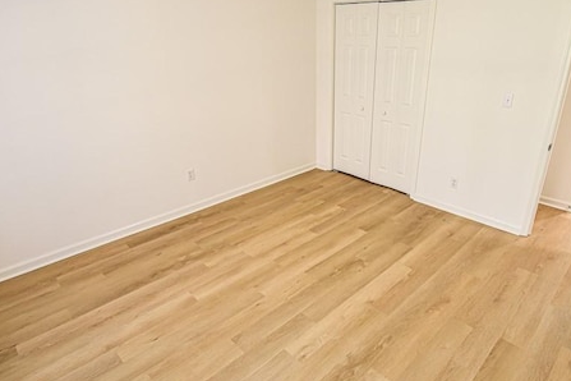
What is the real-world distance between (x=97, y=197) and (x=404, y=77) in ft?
10.5

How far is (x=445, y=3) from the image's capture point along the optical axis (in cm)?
320

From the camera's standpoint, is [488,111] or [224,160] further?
[224,160]

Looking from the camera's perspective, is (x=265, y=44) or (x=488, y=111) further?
(x=265, y=44)

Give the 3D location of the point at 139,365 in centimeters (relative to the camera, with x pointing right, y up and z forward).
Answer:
(-81, -99, 222)

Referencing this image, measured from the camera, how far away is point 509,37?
2.89 m

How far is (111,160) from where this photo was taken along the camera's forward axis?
10.9 ft

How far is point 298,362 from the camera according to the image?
2.14 m

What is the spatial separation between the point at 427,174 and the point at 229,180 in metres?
2.19

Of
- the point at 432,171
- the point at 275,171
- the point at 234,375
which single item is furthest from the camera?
the point at 275,171

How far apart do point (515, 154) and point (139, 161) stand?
3.40 meters

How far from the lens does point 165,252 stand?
3.28 meters

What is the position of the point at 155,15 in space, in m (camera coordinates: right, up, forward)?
(-1.08, 1.48, 3.18)

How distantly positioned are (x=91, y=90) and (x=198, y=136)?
1.02 metres

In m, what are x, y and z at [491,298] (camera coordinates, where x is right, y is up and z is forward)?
(1.47, -0.77, 2.50)

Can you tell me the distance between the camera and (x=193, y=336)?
2.38m

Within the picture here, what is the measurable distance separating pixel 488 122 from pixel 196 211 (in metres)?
3.04

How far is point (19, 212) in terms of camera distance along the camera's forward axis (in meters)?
2.98

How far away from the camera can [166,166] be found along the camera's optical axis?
366cm

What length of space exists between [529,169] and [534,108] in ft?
1.77

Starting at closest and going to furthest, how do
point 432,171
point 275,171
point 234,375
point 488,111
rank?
point 234,375
point 488,111
point 432,171
point 275,171

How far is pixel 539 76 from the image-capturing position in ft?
9.17

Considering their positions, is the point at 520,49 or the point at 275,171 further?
the point at 275,171
